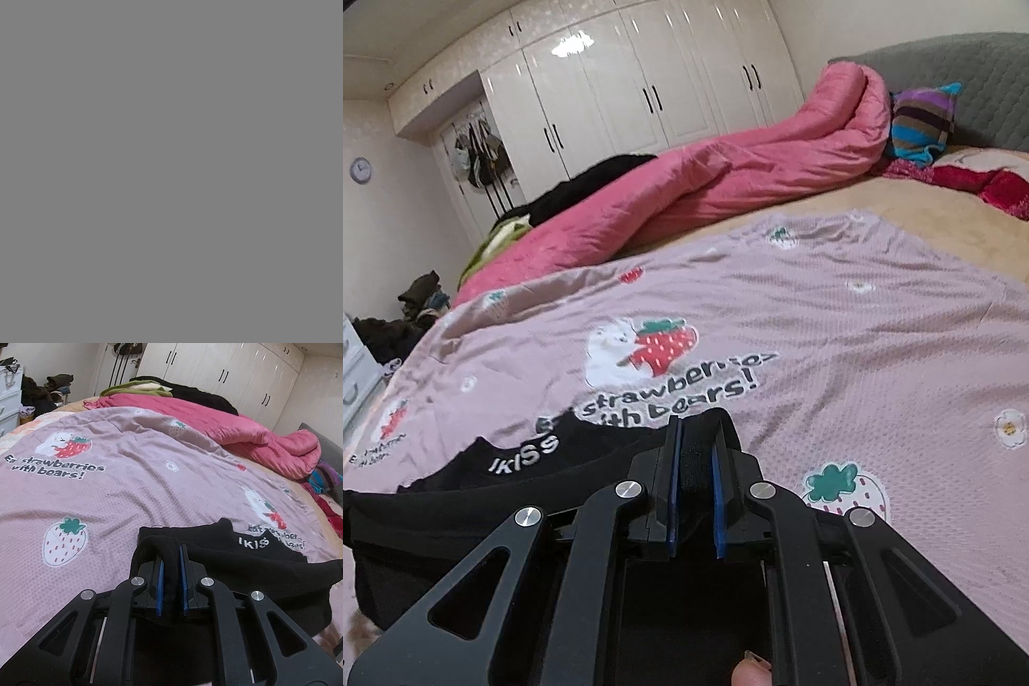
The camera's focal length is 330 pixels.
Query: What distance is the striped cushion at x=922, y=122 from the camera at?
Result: ~25.4 in
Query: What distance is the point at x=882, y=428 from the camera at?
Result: ~7.6 in
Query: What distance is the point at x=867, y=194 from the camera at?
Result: ~27.1 in
